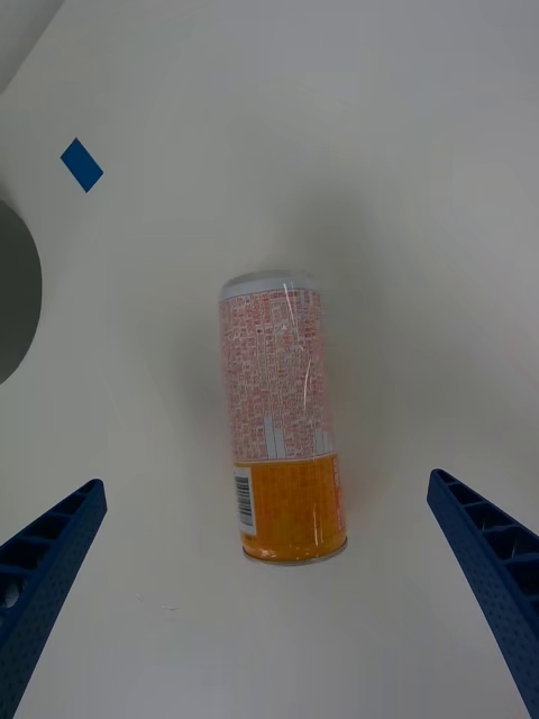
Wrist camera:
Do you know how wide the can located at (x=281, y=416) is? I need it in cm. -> Close to 4.6 cm.
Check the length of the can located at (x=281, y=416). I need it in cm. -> I make the can located at (x=281, y=416) about 12.9 cm.
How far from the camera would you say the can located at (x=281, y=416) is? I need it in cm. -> Looks like 19.7 cm.
